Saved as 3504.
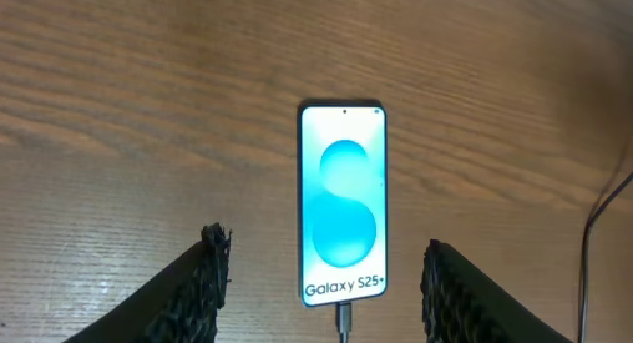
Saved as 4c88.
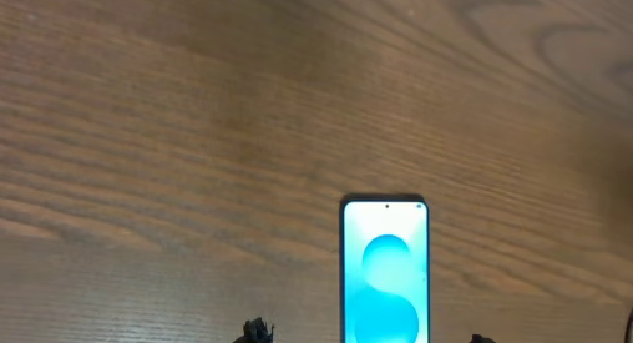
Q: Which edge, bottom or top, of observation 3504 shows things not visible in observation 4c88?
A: bottom
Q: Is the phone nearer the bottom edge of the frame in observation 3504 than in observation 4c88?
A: no
